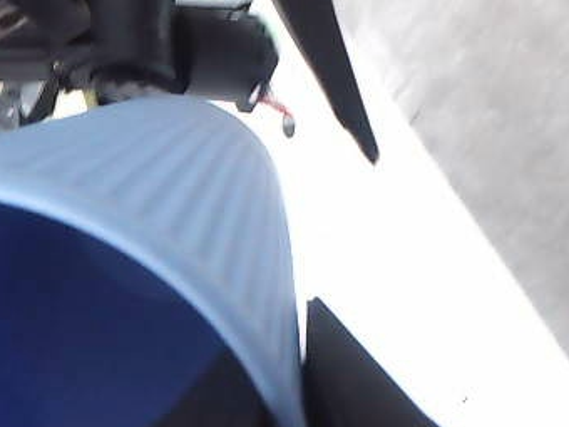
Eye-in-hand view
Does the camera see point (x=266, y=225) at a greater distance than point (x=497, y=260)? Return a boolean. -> false
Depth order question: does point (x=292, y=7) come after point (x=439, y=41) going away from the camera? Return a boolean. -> false
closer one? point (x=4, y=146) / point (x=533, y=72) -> point (x=4, y=146)
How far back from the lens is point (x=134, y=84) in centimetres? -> 44.0 centimetres
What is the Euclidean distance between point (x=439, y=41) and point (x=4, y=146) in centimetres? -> 30.0 centimetres
